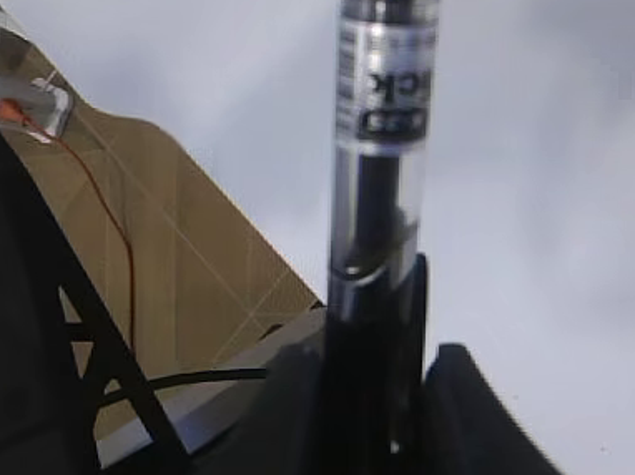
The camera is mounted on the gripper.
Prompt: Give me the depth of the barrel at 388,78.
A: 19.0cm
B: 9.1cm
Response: B

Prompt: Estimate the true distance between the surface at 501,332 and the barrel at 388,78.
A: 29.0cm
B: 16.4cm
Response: A

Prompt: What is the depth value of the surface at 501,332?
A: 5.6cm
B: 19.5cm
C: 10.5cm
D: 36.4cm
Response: D

